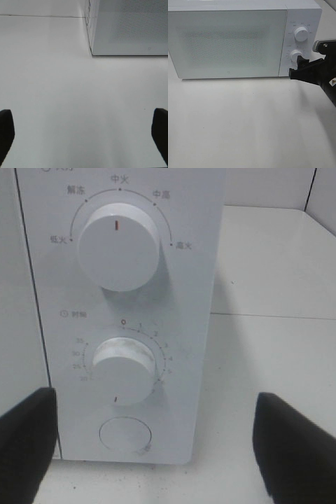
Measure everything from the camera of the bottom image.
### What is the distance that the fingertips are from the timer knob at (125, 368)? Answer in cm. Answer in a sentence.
That's about 6.8 centimetres.

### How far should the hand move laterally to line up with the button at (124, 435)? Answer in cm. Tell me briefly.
For the button at (124, 435): 2.1 centimetres left.

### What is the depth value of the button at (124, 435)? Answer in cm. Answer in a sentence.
It's roughly 23.4 centimetres from the lens.

